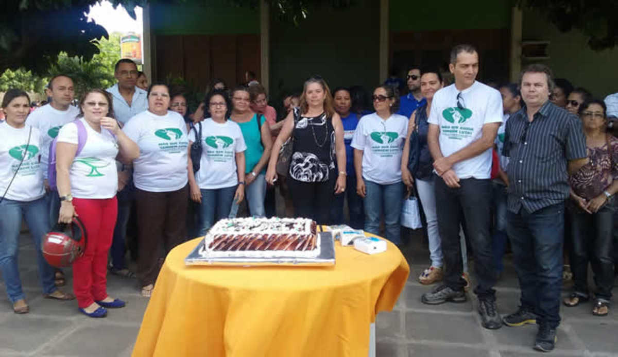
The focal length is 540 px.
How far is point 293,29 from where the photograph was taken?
11.5m

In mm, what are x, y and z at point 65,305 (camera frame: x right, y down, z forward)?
(-2119, 1107, 4680)

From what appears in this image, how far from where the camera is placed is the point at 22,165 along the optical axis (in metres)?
4.41

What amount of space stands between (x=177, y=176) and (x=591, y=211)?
3503mm

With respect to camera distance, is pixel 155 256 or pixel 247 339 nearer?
pixel 247 339

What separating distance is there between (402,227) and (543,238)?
2611mm

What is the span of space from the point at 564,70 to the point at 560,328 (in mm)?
7580

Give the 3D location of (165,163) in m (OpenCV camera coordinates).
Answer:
(-1.26, -0.13, 4.70)

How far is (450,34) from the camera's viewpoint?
10.3 meters

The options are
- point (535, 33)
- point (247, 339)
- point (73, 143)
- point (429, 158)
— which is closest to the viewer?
point (247, 339)

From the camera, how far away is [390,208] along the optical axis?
5.39 meters

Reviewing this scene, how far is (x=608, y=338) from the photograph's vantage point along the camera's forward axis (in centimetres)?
395

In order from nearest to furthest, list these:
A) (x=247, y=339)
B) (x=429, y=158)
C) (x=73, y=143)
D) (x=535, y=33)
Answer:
(x=247, y=339), (x=73, y=143), (x=429, y=158), (x=535, y=33)

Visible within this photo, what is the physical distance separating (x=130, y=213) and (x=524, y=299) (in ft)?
12.5

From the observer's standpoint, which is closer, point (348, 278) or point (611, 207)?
point (348, 278)

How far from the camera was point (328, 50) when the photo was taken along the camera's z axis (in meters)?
11.5

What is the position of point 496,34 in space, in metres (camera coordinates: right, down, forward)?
(3.57, -2.73, 10.23)

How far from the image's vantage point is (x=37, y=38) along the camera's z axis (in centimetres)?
538

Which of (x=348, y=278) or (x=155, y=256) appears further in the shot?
(x=155, y=256)

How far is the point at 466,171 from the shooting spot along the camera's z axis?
415 cm

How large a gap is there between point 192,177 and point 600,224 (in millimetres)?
3596

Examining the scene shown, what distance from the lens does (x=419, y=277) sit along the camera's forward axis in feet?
17.4

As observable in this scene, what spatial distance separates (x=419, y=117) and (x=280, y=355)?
10.2 ft
